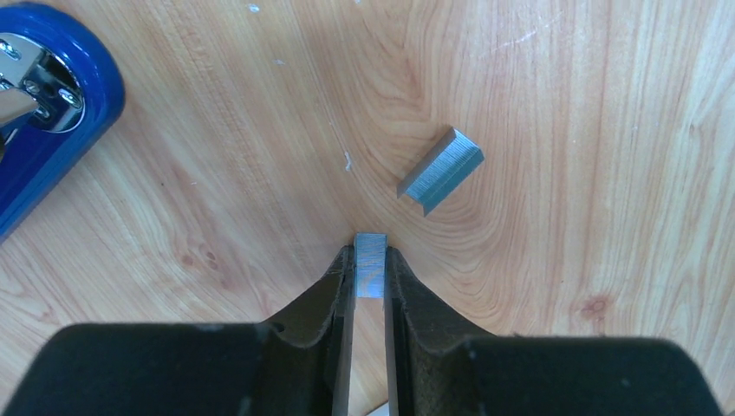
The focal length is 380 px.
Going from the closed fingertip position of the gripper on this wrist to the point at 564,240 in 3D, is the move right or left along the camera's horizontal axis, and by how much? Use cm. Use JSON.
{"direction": "right", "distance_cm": 7.4}

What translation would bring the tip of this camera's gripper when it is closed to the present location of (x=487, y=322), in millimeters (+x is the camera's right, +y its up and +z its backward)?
(53, -34, -22)

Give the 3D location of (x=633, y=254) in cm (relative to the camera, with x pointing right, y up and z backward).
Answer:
(10.1, -1.7, -14.5)

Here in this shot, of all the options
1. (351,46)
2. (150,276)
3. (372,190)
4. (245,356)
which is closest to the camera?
(245,356)

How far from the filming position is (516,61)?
0.351 ft

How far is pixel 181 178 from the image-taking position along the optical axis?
0.135 m

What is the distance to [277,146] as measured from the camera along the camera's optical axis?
0.126m

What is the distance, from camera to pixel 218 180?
0.135 meters

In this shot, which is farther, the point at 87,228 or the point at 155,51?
the point at 87,228

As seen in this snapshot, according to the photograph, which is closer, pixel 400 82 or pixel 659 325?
pixel 400 82

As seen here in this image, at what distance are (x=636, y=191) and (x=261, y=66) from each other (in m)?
0.131

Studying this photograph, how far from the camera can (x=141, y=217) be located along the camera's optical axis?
146mm

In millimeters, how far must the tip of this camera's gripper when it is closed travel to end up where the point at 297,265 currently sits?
32

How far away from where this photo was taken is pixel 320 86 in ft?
0.373

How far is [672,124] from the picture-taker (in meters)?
0.115

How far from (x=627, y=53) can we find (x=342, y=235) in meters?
0.108

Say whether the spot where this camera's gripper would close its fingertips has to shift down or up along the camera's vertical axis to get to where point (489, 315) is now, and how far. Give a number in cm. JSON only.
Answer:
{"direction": "down", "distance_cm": 2.9}

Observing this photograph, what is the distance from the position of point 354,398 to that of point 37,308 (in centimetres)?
16.8

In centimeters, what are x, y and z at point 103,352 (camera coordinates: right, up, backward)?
(-2.3, -1.2, -3.2)

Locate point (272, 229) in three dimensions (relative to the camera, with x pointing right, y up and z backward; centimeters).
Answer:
(-4.0, -0.7, -14.6)

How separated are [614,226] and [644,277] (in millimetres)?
33

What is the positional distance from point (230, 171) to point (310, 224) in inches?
1.37

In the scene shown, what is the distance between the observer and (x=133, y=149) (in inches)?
5.07

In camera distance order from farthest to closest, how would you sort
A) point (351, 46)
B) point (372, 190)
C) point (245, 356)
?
point (372, 190), point (351, 46), point (245, 356)

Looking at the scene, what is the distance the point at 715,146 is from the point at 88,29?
0.194 metres

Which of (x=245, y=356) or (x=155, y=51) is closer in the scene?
(x=245, y=356)

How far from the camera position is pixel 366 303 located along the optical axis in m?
0.168
